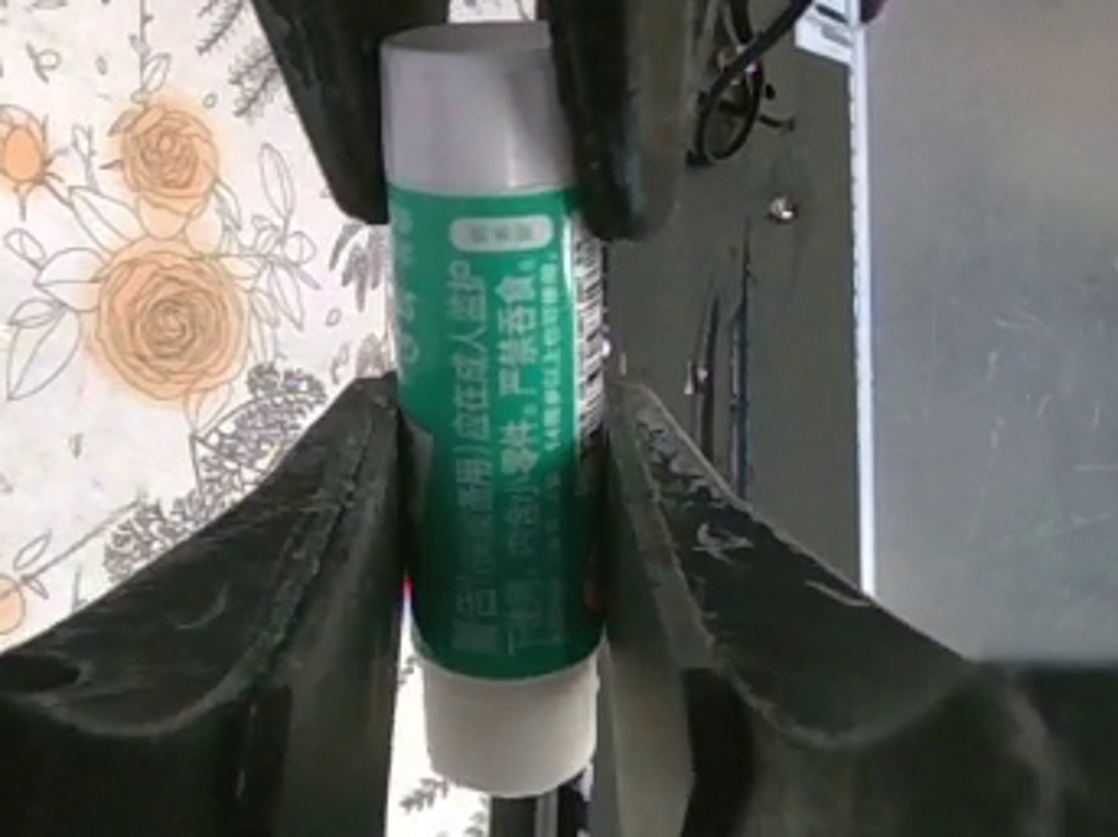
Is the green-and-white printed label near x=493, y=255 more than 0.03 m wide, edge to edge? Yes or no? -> No.
